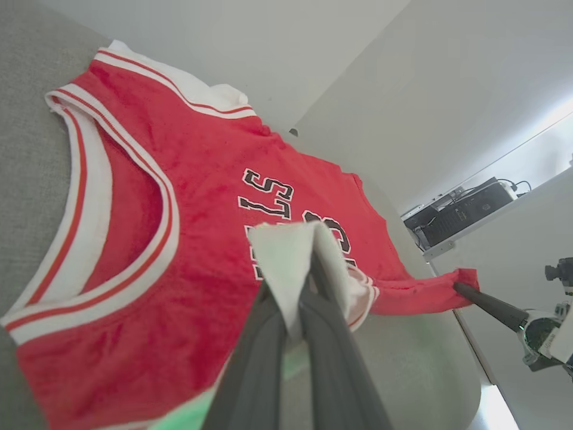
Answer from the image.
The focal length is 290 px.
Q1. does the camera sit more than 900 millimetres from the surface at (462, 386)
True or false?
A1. False

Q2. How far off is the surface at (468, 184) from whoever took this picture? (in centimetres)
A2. It's about 139.0 centimetres away.

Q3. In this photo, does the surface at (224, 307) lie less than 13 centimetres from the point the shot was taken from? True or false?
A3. False

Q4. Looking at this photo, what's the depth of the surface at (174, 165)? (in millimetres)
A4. About 241 millimetres from the camera.

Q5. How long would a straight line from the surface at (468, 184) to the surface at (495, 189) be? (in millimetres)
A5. About 164 millimetres apart.

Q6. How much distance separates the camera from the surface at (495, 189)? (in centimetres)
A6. The camera is 141.6 centimetres from the surface at (495, 189).

